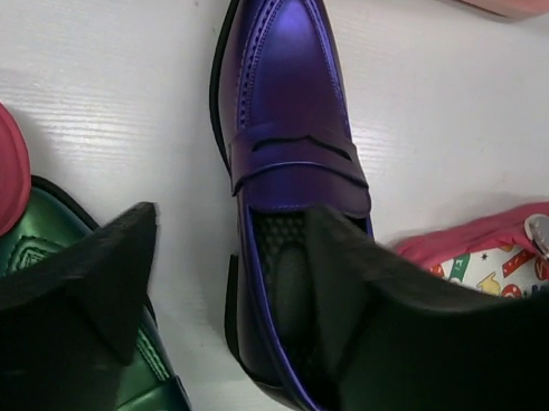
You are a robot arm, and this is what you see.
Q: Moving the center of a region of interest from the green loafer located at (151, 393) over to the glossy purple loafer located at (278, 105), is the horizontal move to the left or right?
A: right
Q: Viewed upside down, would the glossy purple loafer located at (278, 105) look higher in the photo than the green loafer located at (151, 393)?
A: no
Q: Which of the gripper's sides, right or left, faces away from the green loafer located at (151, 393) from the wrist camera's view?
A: right
